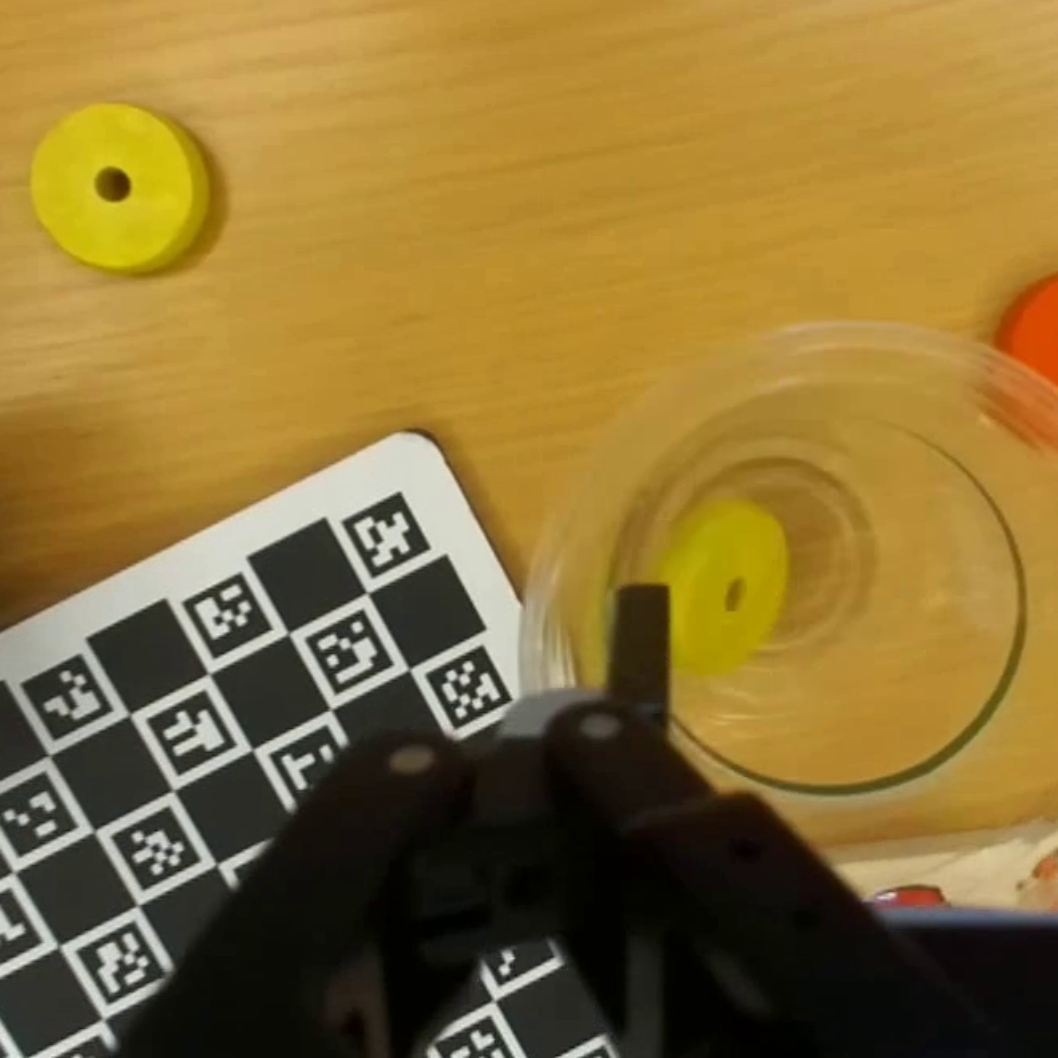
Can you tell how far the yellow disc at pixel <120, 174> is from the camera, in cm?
The yellow disc at pixel <120, 174> lies at roughly 25.7 cm from the camera.
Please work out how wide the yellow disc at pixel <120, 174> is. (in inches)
The width of the yellow disc at pixel <120, 174> is 1.5 in.
